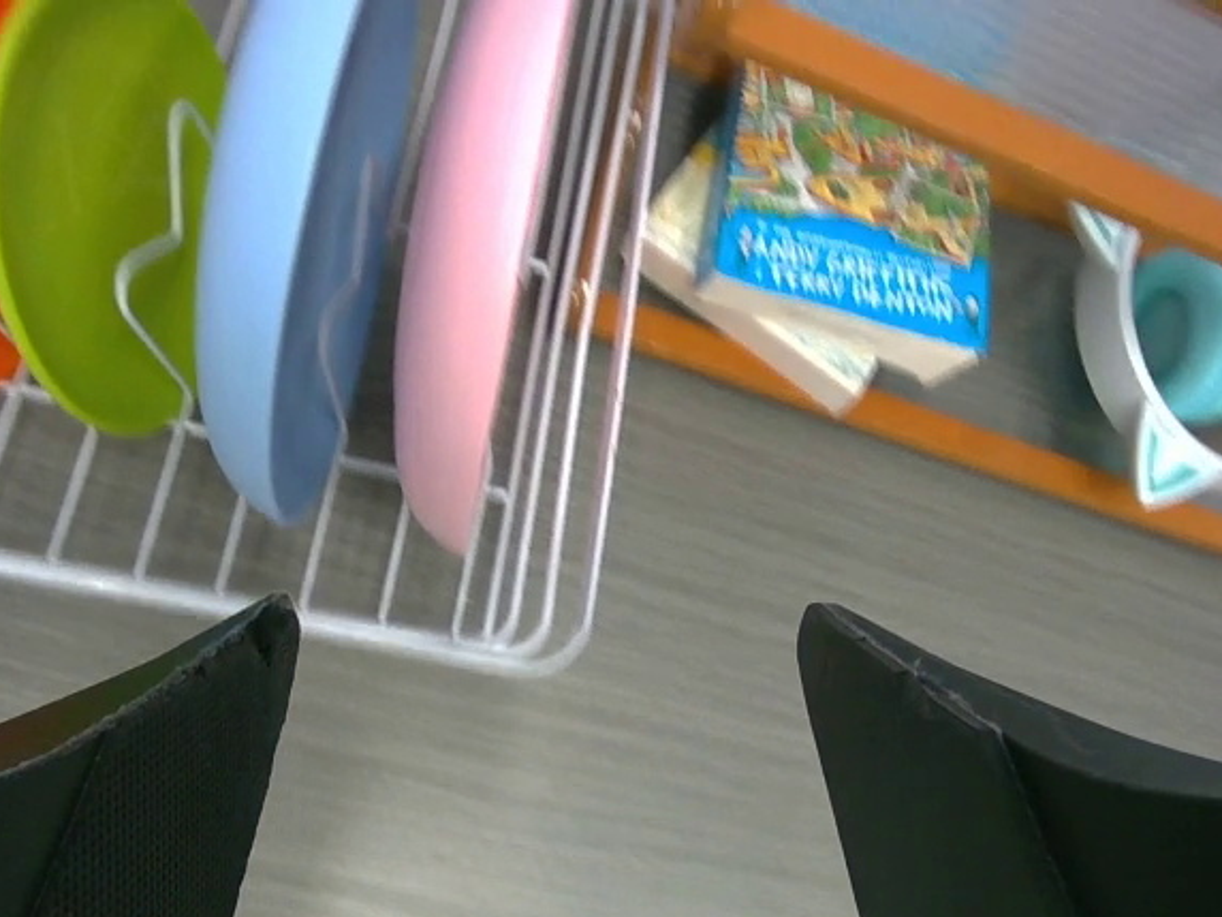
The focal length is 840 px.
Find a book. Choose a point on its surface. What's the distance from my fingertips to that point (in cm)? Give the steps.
Where the fingertips would meet: at (555, 620), depth ≈ 14.9 cm
Book: at (844, 223), depth ≈ 37.8 cm
Ahead = object depth − fingertip depth = 37.8 − 14.9 = 22.9 cm
Right of the fingertips ≈ 12.6 cm
Down from the fingertips ≈ -15.1 cm
Distance = √(ahead² + right² + down²) = √(22.9² + 12.6² + (-15.1)²) = 30.2 cm
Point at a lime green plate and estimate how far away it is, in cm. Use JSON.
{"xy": [86, 80], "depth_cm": 25.2}
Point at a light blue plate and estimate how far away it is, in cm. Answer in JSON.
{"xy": [319, 90], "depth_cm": 17.6}
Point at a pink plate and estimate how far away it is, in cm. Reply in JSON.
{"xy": [490, 140], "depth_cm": 19.0}
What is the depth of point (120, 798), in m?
0.09
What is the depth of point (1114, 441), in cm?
46.6
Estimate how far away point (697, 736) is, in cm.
37.2
